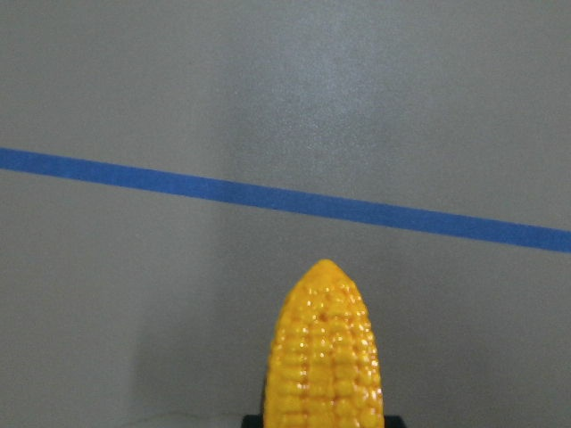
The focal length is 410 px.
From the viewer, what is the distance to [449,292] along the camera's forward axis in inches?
6.86

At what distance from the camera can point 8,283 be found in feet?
0.57

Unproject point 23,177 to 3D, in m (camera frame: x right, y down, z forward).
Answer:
(-0.118, -0.016, 0.185)

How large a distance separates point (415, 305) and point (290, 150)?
0.09 meters

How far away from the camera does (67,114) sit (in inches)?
7.62

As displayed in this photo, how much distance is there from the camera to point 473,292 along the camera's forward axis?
0.572 feet

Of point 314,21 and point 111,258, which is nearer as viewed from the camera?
point 111,258

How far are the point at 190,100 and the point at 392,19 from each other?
11.0cm

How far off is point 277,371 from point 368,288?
6.1 cm

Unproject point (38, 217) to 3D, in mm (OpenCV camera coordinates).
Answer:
(-109, 2, 181)

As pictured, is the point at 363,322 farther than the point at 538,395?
No

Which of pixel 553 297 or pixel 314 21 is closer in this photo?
pixel 553 297

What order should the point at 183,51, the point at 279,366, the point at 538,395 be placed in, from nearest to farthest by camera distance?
the point at 279,366
the point at 538,395
the point at 183,51

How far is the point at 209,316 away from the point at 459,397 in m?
0.10

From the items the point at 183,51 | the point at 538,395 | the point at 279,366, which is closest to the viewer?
the point at 279,366

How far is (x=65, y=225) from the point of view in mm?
180

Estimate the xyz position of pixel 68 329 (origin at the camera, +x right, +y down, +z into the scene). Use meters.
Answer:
(-0.089, 0.048, 0.169)

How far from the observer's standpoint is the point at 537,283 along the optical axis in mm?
175

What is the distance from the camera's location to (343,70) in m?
0.20

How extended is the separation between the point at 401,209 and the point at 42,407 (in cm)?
16.8

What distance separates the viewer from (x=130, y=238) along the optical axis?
179 mm

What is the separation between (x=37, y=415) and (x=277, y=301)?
103mm

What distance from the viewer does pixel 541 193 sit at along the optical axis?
0.609 ft
